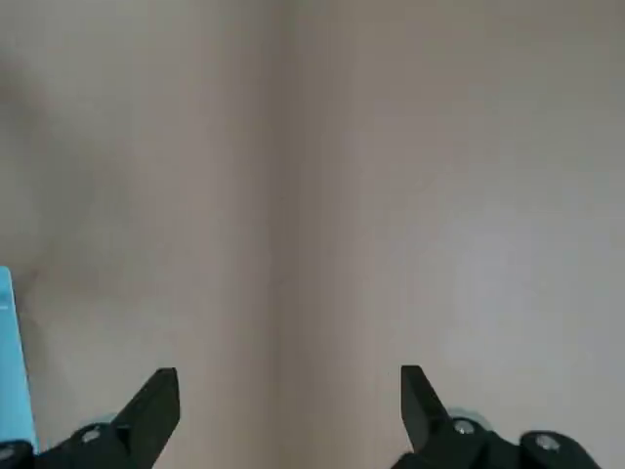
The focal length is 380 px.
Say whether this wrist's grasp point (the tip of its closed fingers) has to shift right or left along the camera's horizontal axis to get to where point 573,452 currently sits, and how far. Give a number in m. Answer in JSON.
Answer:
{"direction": "right", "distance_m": 0.069}

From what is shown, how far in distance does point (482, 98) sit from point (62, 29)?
57.0 cm

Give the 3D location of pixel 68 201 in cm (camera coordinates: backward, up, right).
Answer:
(-52.5, 4.8, -34.3)

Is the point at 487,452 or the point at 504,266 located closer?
the point at 487,452

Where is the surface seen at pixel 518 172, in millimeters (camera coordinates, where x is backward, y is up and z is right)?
(-518, 88, 282)

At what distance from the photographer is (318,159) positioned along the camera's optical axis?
52.1cm

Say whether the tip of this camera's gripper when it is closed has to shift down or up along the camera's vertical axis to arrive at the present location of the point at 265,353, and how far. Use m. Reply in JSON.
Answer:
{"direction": "down", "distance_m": 0.117}

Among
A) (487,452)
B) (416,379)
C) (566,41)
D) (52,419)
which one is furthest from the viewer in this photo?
(52,419)

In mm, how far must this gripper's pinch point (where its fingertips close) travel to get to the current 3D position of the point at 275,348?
414

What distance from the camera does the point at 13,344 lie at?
0.526 metres

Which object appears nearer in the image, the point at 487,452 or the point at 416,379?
the point at 487,452

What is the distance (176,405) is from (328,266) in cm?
40.6

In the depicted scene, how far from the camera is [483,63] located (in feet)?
1.646

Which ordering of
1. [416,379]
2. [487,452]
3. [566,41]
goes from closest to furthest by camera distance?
1. [487,452]
2. [416,379]
3. [566,41]

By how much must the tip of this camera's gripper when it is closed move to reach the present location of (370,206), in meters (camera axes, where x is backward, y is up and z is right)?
(-0.374, 0.096, 0.088)

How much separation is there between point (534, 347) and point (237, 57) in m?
0.585

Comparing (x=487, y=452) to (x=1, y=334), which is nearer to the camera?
(x=487, y=452)

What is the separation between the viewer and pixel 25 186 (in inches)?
20.66

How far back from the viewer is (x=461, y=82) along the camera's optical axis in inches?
19.87

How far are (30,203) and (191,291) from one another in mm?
256

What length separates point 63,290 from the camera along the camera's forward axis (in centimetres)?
53.8

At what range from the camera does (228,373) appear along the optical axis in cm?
55.5

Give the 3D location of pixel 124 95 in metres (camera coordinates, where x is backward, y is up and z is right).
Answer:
(-0.507, 0.191, -0.256)

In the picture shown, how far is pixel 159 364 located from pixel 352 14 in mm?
559

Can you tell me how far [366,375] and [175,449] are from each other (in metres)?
0.309

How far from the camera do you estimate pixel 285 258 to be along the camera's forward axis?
21.16 inches

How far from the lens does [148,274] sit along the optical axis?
1.760 ft
